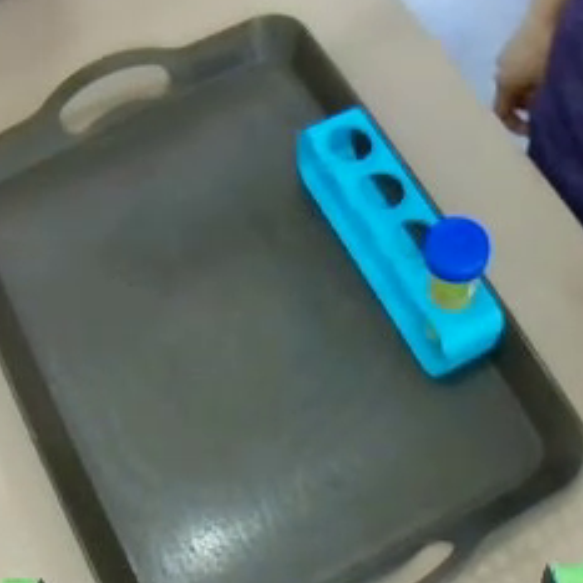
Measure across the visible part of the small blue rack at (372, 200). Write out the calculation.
True span ≈ 17.4 cm
Opposite edges: (322, 121), (475, 357)
Span in the image = √((475 - 322)² + (357 - 121)²) = 281 px
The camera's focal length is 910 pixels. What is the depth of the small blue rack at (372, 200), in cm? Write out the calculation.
Distance = focal length × true span / span in the image = 910 × 17.4 / 281 = 56.3 cm
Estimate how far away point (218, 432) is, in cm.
53.9
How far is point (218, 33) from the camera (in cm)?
62.5
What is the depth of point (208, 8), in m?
0.671
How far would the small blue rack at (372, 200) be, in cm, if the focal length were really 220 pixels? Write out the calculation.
Distance = focal length × true span / span in the image = 220 × 17.4 / 281 = 13.6 cm
